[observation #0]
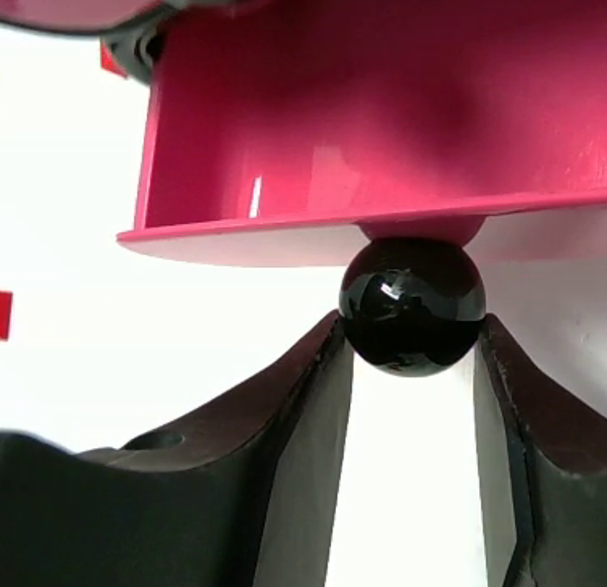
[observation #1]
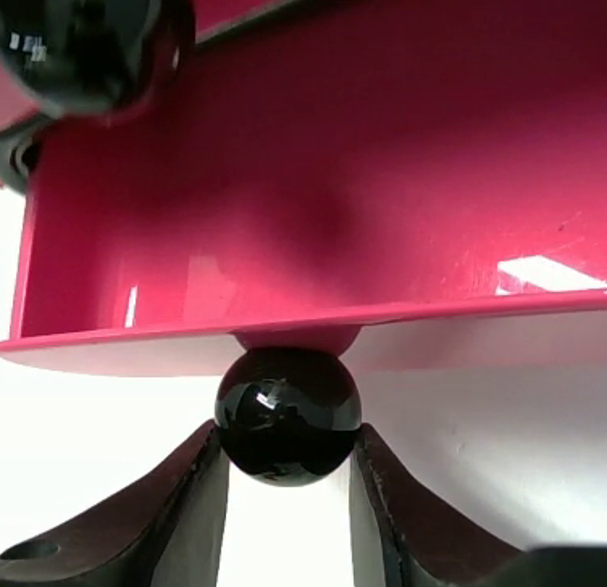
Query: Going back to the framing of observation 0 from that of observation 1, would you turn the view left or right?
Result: left
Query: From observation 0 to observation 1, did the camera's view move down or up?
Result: up
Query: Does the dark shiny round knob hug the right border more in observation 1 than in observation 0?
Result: no
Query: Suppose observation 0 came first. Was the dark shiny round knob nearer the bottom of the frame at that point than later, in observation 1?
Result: no
